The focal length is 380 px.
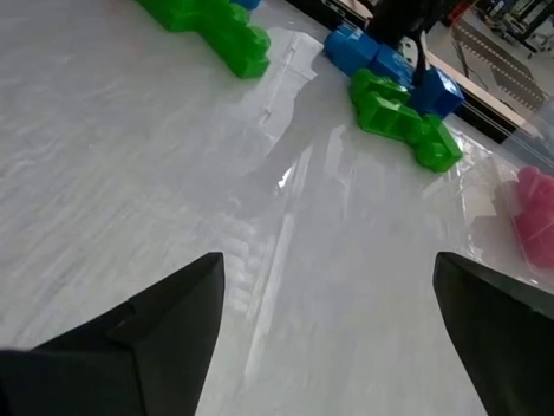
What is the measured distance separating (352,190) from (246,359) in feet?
0.616

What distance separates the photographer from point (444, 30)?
4.036 metres

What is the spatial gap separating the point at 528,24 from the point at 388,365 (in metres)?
6.003

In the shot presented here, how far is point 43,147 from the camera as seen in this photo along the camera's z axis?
23.3 cm

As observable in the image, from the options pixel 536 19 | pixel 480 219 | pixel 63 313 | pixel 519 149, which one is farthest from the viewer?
pixel 536 19

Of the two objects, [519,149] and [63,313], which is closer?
[63,313]

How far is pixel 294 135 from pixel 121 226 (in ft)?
0.610

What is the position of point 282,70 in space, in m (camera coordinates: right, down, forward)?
(0.007, -0.149, 0.418)

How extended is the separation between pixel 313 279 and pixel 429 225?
0.165 metres

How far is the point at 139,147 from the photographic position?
0.266 metres

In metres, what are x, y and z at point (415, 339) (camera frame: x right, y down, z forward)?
(0.101, 0.096, 0.276)

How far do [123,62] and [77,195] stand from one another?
13.8 cm

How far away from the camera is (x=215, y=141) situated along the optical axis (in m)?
0.304

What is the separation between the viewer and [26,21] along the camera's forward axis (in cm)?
28.8

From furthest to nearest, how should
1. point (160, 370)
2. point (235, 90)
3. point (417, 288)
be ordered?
point (235, 90), point (417, 288), point (160, 370)

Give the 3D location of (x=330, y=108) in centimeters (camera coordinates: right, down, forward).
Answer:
(5.8, -10.8, 41.6)

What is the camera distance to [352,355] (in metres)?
0.245

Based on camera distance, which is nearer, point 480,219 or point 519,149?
point 480,219

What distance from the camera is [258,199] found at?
288 mm

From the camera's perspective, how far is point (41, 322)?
18.0 centimetres

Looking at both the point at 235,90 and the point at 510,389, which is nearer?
the point at 510,389

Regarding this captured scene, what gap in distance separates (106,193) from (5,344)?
0.095 meters

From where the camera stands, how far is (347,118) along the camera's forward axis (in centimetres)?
41.9
